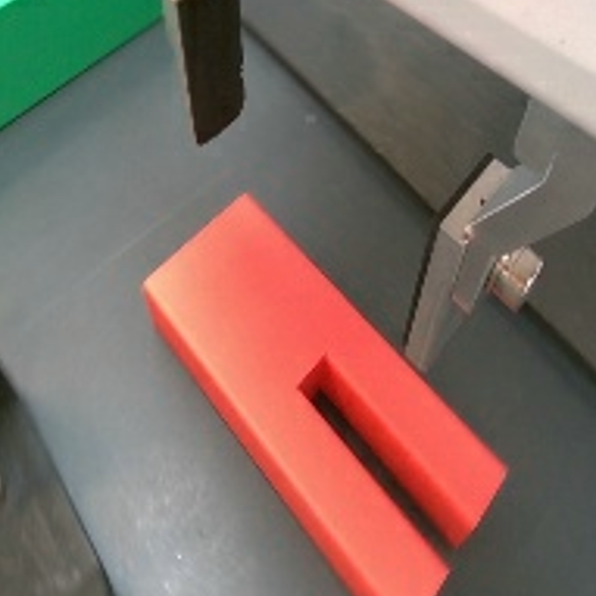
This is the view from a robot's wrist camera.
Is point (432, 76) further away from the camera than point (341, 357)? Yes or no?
Yes.
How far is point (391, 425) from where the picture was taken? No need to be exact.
0.19 meters.
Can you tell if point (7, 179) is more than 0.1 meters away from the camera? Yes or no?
Yes.
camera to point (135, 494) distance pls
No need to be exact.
0.20 meters.
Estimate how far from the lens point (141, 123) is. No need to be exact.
0.30 meters.
